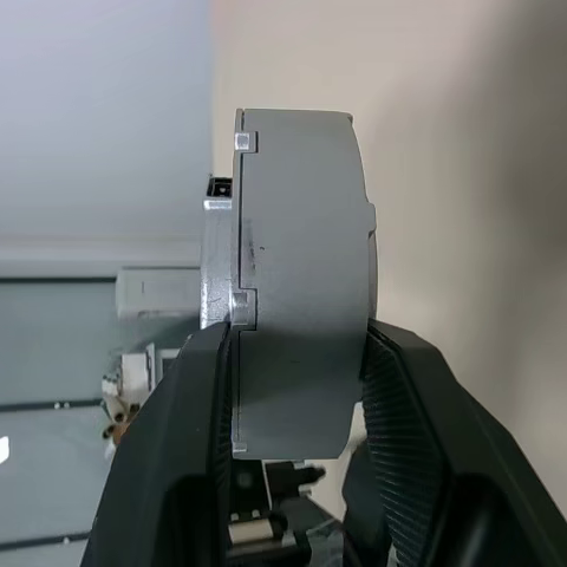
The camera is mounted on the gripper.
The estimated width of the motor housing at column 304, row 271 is 0.036 m.
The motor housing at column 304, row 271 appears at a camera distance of 0.092 m.
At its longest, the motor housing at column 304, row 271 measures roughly 0.079 m.
